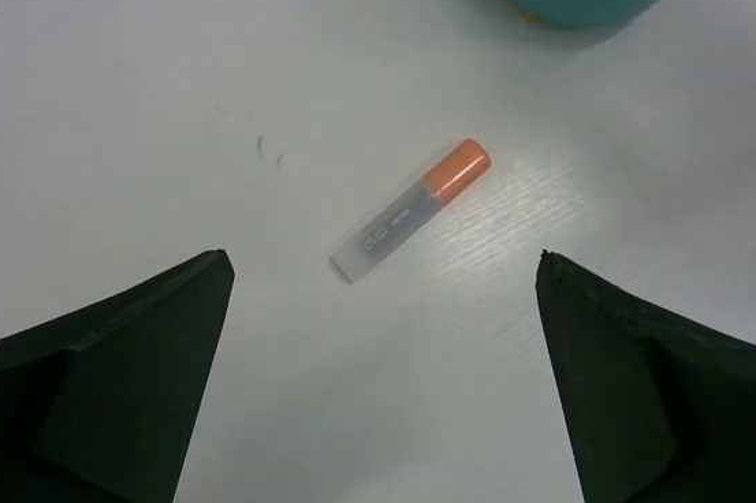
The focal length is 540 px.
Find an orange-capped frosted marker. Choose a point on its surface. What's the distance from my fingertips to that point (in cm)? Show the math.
Where the fingertips would meet: pixel (378, 265), depth ≈ 14.9 cm
Orange-capped frosted marker: pixel (375, 242), depth ≈ 34.7 cm
Ahead = object depth - fingertip depth = 34.7 - 14.9 = 19.8 cm
Right of the fingertips ≈ -1.1 cm
Down from the fingertips ≈ 1.0 cm
Total distance = √(ahead² + right² + down²) = √(19.8² + (-1.1)² + 1.0²) = 19.9 cm
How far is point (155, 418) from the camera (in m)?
0.106
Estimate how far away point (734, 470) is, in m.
0.063
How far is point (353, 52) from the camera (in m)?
0.369
